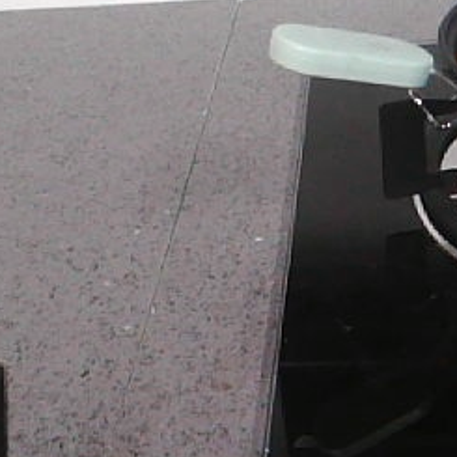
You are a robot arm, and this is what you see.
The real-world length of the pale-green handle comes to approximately 6 centimeters.
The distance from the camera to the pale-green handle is 33 centimeters.
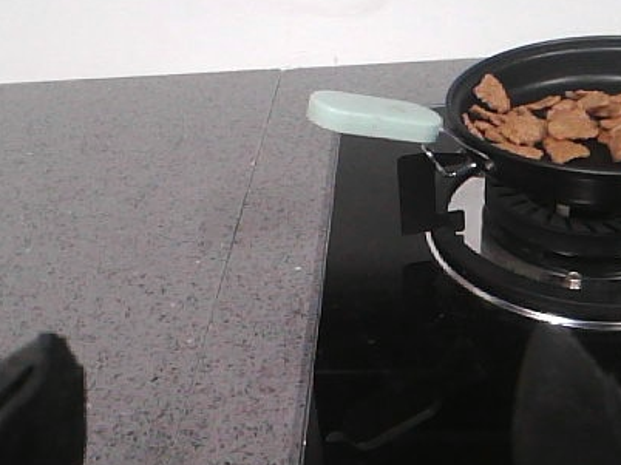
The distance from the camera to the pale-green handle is 33 centimeters.
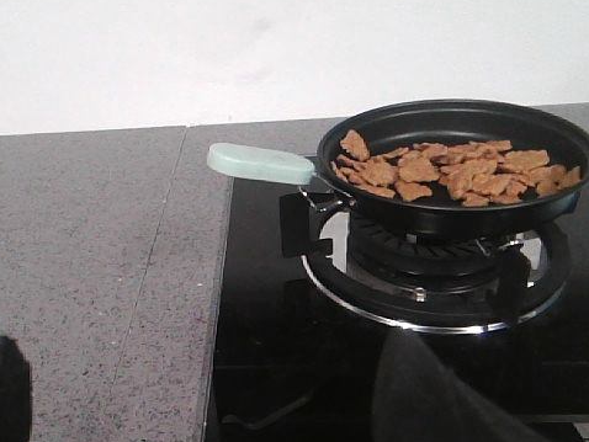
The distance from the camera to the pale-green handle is 33 centimeters.
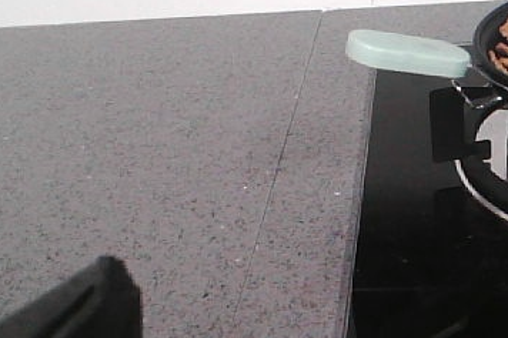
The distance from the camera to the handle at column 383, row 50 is 33 centimeters.
